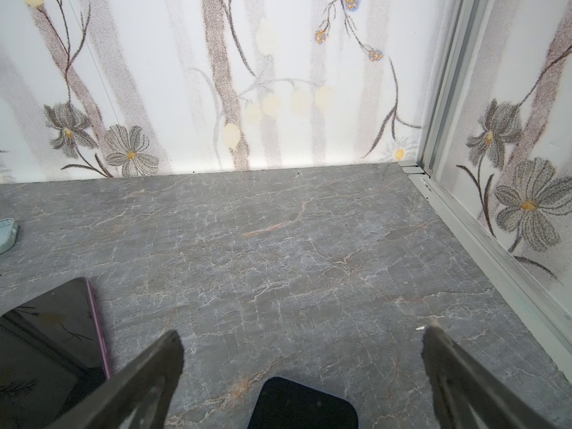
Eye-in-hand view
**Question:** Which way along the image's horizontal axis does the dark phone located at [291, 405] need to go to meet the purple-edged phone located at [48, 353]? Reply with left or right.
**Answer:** left

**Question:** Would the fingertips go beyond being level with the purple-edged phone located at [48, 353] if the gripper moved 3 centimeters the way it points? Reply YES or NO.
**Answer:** NO

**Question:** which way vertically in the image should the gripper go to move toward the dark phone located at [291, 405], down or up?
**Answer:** down

